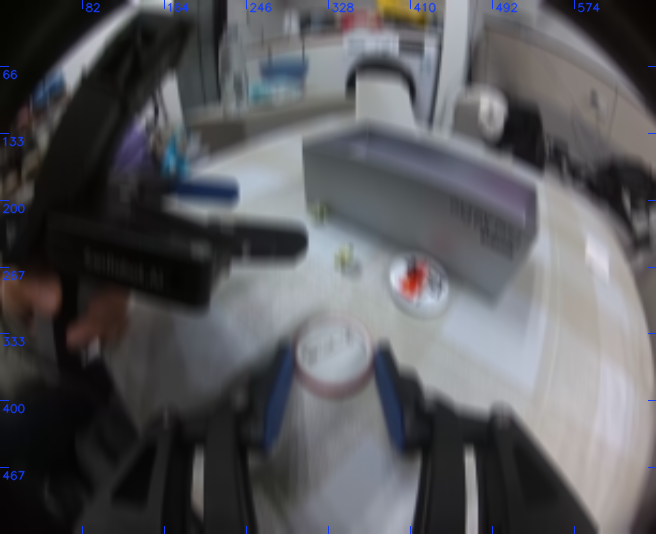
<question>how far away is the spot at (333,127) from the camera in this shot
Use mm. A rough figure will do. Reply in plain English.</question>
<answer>Its depth is about 439 millimeters.</answer>
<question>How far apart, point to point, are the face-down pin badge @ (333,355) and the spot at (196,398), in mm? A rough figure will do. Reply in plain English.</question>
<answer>Best guess: 77 millimeters.</answer>
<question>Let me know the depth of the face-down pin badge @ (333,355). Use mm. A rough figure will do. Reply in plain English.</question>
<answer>I'd estimate 126 millimeters.</answer>
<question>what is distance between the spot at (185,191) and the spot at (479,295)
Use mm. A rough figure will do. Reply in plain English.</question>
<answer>About 218 millimeters apart.</answer>
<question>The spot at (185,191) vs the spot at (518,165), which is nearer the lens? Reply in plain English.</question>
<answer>The closer one is the spot at (185,191).</answer>
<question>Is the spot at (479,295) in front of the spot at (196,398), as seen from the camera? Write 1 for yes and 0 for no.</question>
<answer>0</answer>
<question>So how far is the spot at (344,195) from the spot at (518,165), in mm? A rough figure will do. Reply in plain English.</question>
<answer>Close to 479 millimeters.</answer>
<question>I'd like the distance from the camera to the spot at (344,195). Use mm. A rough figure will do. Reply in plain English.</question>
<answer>Around 188 millimeters.</answer>
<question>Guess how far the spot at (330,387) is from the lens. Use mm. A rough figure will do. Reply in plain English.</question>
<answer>115 millimeters, roughly.</answer>
